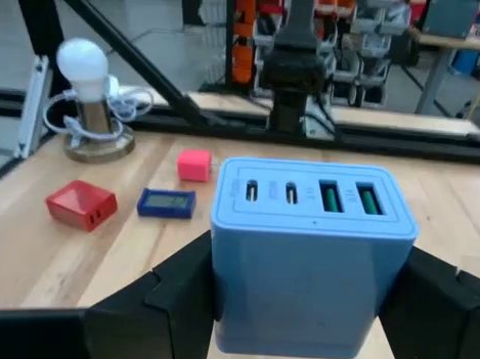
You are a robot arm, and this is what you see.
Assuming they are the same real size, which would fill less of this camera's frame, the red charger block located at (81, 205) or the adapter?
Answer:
the red charger block
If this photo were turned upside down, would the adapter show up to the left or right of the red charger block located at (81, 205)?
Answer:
left
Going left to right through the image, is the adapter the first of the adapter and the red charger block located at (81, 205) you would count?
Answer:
no
